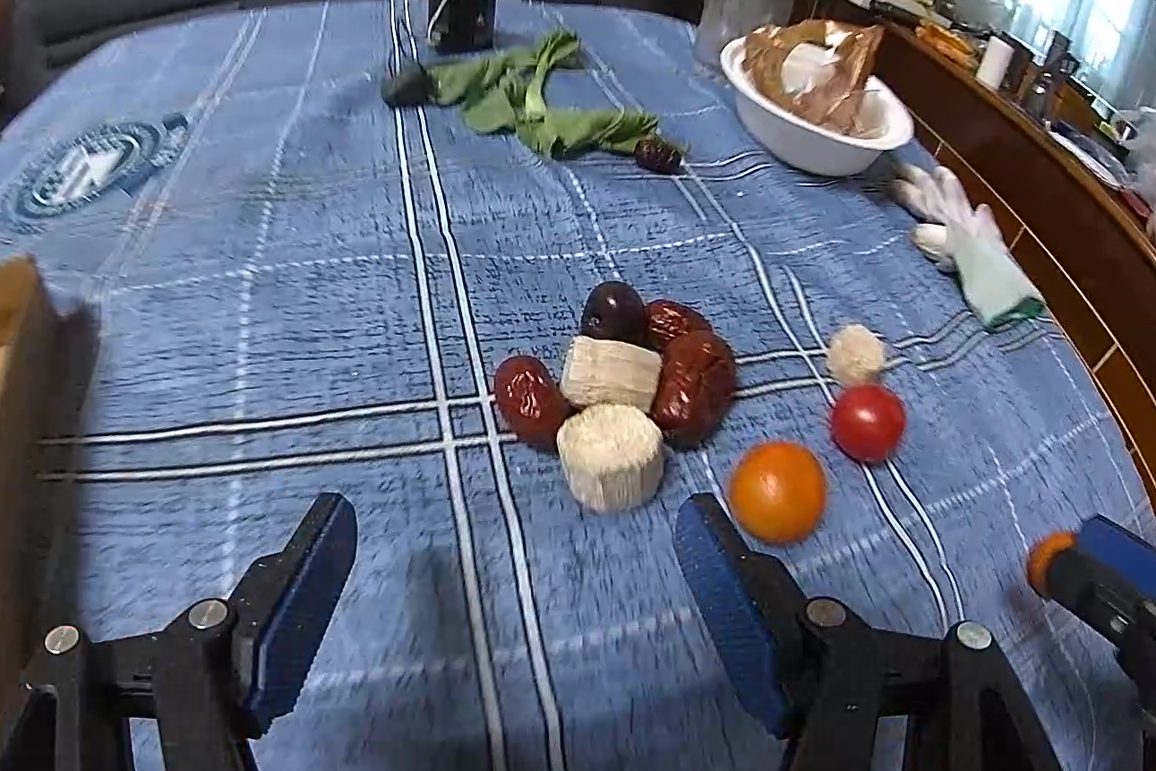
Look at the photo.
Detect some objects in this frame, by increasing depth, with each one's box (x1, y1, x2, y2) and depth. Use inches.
orange fruit: [728, 441, 826, 545], 5.9 in
beige cylindrical chunk: [557, 404, 664, 512], 6.1 in
dried red date: [493, 356, 572, 451], 6.7 in
red cherry tomato: [830, 384, 906, 464], 6.8 in
dried red date: [651, 330, 737, 447], 6.9 in
beige cylindrical chunk: [560, 336, 663, 411], 6.9 in
dried red date: [580, 281, 647, 346], 7.7 in
small beige ball: [826, 324, 885, 387], 7.9 in
dried red date: [647, 299, 712, 355], 8.0 in
white glove: [891, 162, 1043, 330], 10.5 in
white bowl: [721, 37, 913, 177], 12.0 in

